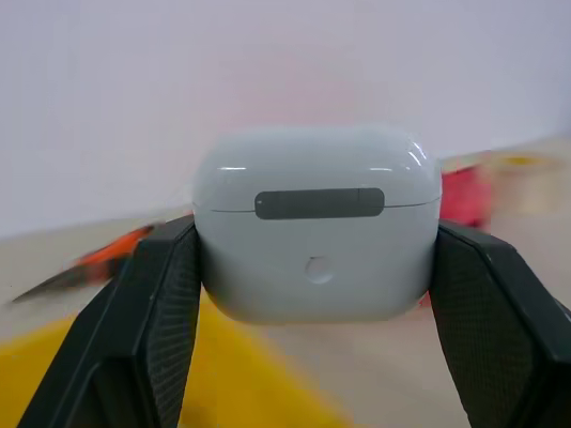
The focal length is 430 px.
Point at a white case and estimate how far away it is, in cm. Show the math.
Position in the image: (317, 223)
Edge pixels: (196, 226), (438, 223)
Apparent span = √((438 - 196)² + (226 - 223)²) = 242 px
Physical span ≈ 5.0 cm
Distance = focal length × physical span / apparent span = 430 × 5.0 / 242 = 8.9 cm
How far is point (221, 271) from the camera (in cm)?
8.9
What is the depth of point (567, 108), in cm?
82.8
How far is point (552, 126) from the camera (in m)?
0.827
